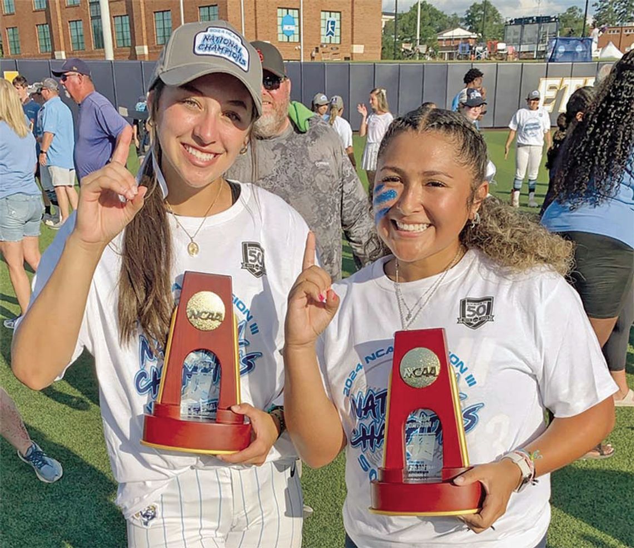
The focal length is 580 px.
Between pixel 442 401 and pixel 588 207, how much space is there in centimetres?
200

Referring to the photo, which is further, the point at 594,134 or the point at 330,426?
the point at 594,134

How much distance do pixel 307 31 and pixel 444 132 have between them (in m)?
38.7

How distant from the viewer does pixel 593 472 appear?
3.28 m

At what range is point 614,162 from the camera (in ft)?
9.22

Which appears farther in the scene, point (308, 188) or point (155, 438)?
point (308, 188)

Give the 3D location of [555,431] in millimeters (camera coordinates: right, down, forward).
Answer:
(592, 390, 1426)

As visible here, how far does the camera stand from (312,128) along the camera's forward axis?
9.74 ft

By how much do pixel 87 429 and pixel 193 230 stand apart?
274 centimetres

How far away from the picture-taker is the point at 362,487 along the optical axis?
1523 millimetres

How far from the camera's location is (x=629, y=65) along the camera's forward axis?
107 inches

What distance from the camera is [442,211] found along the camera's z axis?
143 cm

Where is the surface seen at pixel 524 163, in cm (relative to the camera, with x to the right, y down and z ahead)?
(337, -180, 936)

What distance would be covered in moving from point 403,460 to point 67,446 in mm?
2920

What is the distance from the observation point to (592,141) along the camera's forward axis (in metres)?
2.87

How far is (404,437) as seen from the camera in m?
1.38

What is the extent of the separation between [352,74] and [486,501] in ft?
66.3

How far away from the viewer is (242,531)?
5.39 feet

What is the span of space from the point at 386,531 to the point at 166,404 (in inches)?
25.4

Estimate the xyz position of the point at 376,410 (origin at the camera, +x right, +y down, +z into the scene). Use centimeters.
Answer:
(15, 35, 148)
